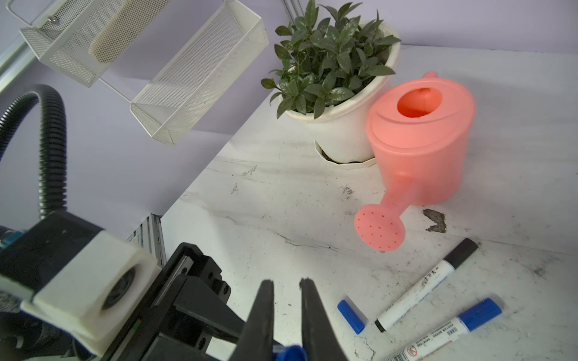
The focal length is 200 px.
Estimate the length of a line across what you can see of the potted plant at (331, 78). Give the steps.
Real span ≈ 12.8 cm
Edges: (282, 66), (384, 92)
Span in pixels = √((384 - 282)² + (92 - 66)²) = 105 px
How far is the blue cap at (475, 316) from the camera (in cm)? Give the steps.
Real span ≈ 3.4 cm
Edges: (464, 323), (496, 304)
Span in pixels = √((496 - 464)² + (323 - 304)²) = 37 px
Depth = focal length × real span / span in pixels = 200 × 3.4 / 37 = 18.4 cm
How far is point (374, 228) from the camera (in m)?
0.18
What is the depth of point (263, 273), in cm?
34.7
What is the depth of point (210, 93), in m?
0.44
